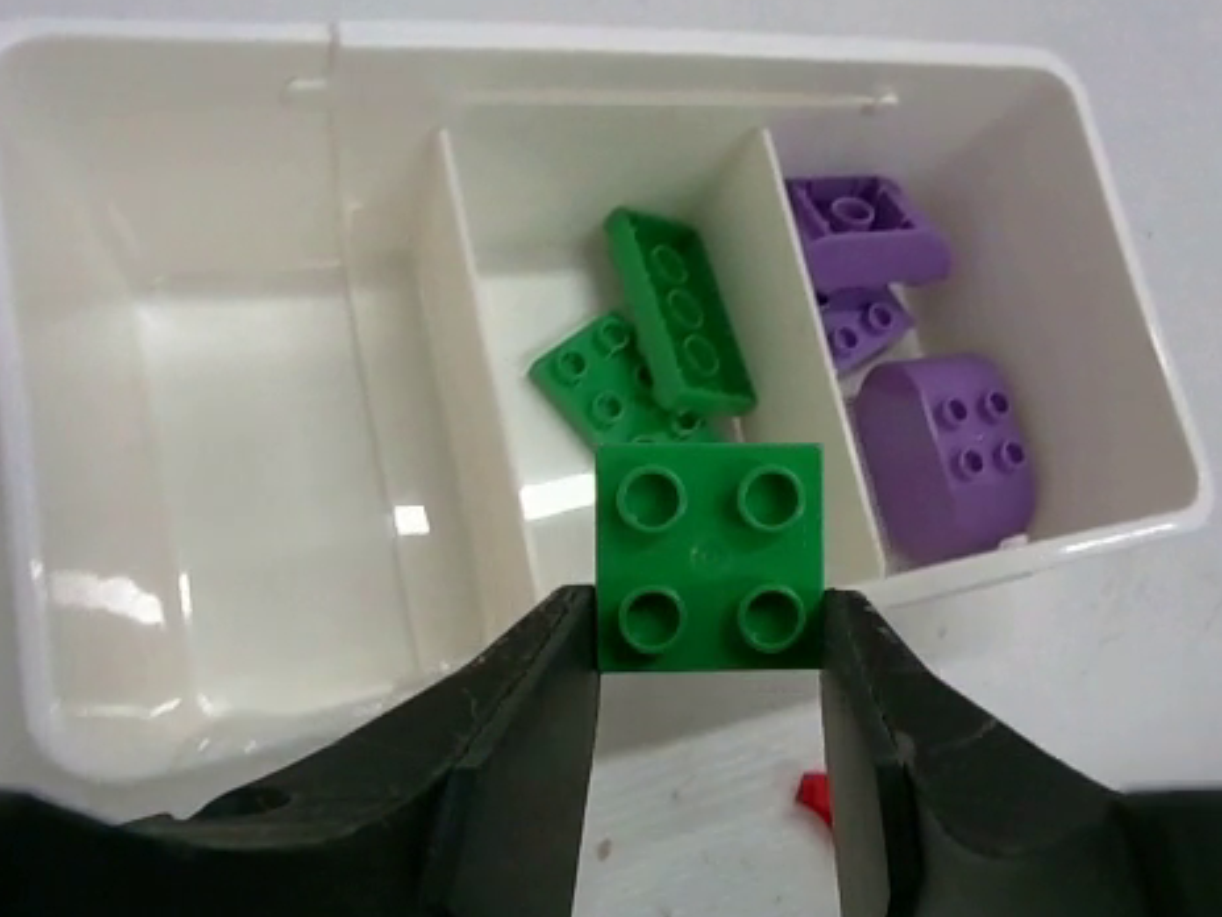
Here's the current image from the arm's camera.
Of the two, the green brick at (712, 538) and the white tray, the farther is the white tray.
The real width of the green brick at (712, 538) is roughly 31 mm.
